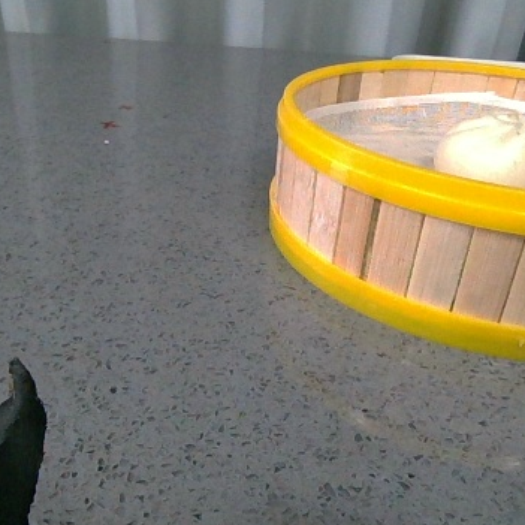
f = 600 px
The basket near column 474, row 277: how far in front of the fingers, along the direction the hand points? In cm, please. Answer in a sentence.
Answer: Along where the gripper points, the separation between its tips and the basket near column 474, row 277 is 11.2 cm.
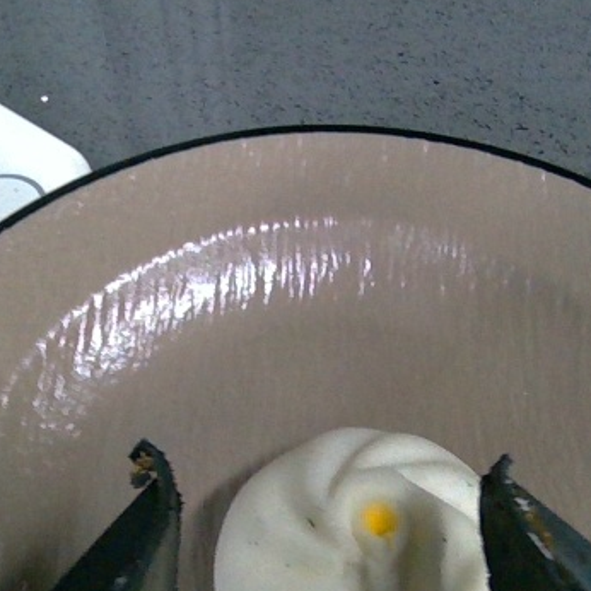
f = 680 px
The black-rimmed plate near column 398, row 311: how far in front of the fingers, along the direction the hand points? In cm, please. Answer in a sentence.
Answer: Along where the gripper points, the separation between its tips and the black-rimmed plate near column 398, row 311 is 8.8 cm.
